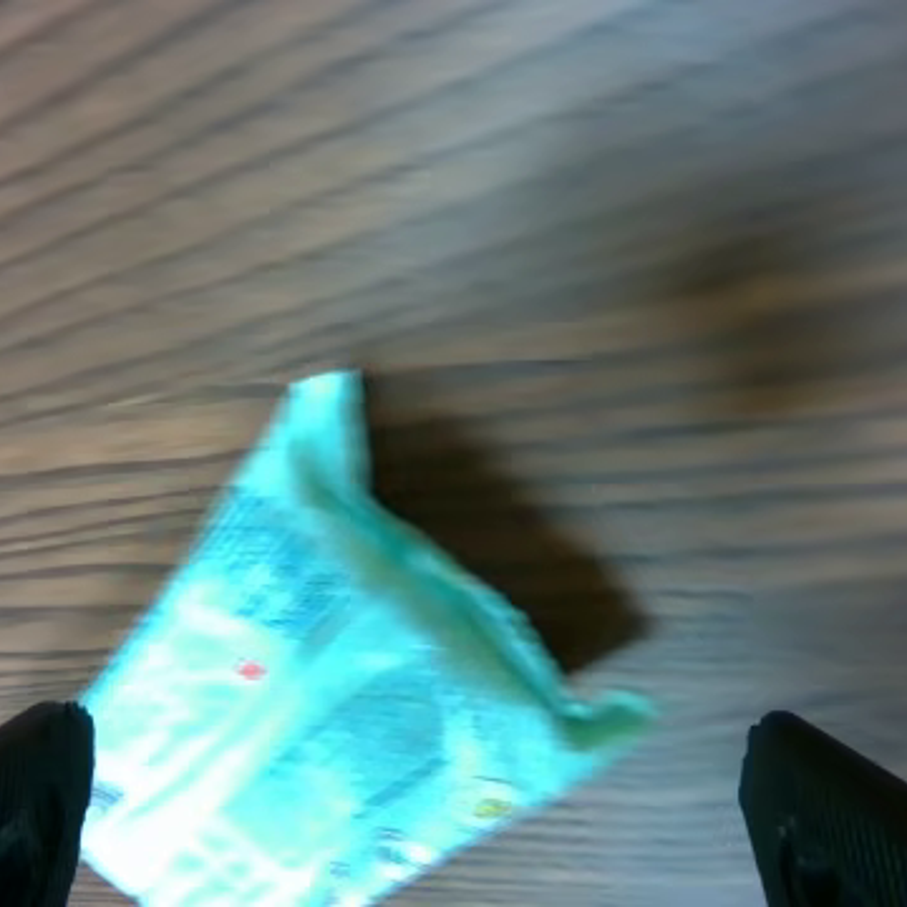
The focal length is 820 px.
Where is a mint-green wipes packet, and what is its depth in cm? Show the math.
Location: (333, 706)
Opposite edges: (178, 567), (436, 860)
Size in the image = sqrt((436 - 178)^2 + (860 - 567)^2) = 390 px
Physical size: about 6.6 cm
Depth = focal length * physical size / size in the image = 820 * 6.6 / 390 = 13.9 cm
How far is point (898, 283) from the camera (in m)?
0.12
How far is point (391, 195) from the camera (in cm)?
13.4
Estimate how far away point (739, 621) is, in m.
0.14
